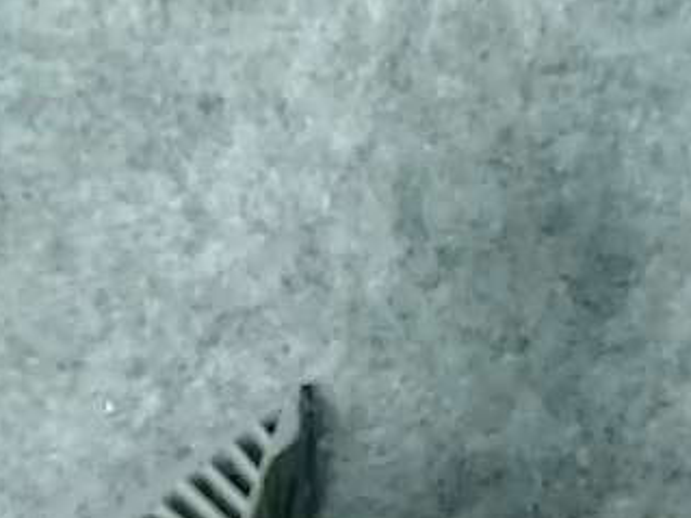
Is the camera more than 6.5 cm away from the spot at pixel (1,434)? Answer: yes
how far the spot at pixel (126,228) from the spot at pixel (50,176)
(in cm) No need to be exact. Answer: 1 cm
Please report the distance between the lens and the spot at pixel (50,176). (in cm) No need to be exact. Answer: 12 cm
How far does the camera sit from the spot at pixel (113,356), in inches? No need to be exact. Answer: 5 in
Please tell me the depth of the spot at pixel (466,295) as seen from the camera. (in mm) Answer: 128 mm
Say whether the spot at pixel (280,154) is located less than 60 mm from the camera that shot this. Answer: no
